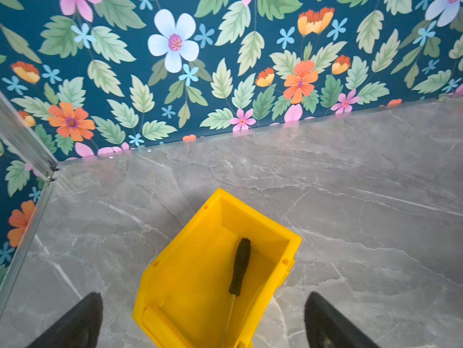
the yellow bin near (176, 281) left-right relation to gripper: left
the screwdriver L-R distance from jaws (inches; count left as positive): -2.1
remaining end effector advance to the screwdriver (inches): 6.0
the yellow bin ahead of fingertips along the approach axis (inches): 5.7
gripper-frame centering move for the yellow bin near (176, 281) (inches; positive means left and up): [1.5, -6.2]
